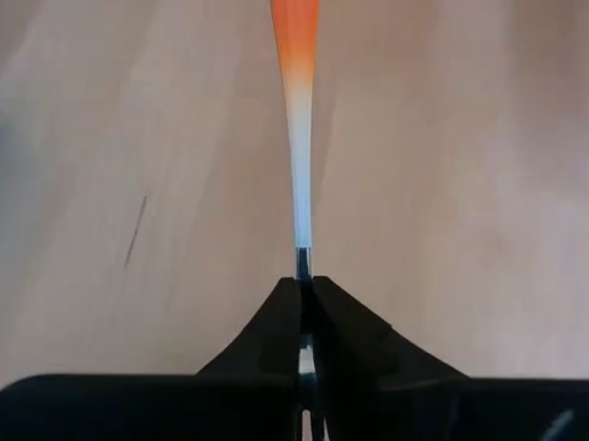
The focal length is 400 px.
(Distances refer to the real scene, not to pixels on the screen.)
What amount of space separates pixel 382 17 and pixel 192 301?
17.7 centimetres

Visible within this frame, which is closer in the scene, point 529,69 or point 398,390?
point 398,390

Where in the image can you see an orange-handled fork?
(297, 135)

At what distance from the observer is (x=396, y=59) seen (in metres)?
0.20

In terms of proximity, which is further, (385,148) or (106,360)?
(385,148)

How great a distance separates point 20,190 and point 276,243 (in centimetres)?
9.6

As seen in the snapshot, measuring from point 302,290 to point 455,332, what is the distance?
8.9 centimetres

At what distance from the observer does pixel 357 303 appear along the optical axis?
8.8cm

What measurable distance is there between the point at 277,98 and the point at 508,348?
13.9cm

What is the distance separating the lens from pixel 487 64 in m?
0.22

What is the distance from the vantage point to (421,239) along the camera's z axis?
0.17 m

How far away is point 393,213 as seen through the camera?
0.555ft

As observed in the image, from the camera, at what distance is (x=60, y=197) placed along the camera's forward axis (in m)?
0.14

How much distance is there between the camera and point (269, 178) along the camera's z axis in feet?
0.53

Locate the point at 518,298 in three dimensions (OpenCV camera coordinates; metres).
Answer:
(0.091, 0.032, 0.168)

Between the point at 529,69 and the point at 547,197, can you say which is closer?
the point at 547,197

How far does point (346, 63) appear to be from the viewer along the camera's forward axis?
0.20m

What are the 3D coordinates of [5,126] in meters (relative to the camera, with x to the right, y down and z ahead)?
(-0.111, -0.036, 0.144)
